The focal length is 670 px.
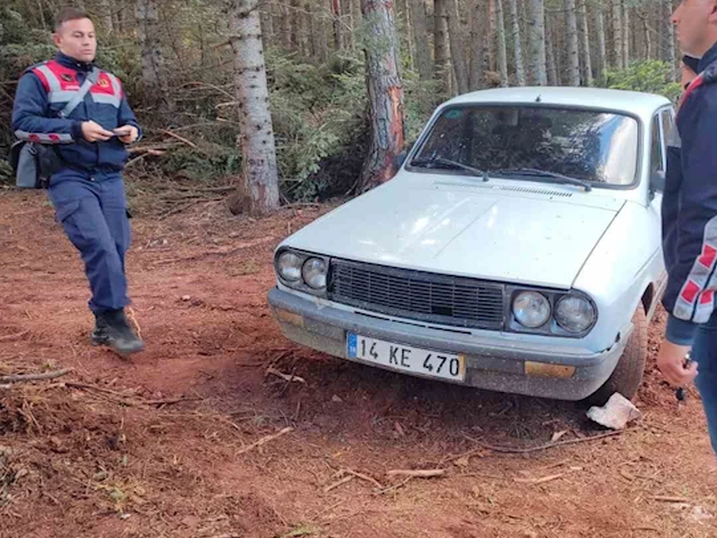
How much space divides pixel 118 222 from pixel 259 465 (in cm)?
202

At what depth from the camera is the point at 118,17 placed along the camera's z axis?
58.5 feet

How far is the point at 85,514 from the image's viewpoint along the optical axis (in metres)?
2.79

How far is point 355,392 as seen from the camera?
398cm

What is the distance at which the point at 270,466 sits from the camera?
10.8 ft

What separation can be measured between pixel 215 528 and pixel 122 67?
34.8ft

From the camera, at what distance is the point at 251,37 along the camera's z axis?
313 inches

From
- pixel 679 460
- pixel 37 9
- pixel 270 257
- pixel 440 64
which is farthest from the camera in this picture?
pixel 440 64

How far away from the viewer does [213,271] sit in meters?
6.83

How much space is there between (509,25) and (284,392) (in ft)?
80.9

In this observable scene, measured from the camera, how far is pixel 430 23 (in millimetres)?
32217

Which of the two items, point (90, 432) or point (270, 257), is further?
point (270, 257)

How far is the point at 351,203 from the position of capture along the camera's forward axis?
4.50 metres

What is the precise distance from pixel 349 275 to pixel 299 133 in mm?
6560

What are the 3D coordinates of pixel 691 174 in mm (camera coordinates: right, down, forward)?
(939, -266, 1801)

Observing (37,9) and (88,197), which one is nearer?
(88,197)

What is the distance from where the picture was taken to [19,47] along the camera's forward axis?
10.6 metres

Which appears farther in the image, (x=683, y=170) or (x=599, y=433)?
(x=599, y=433)

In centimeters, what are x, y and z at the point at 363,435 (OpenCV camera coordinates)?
(3, 88, 362)

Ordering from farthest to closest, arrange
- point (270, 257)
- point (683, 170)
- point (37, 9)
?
point (37, 9) > point (270, 257) > point (683, 170)

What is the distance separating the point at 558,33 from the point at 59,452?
3242 cm

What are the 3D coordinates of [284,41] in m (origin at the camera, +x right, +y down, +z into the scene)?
(-2.53, -7.92, 23.44)

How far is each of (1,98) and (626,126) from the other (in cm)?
990
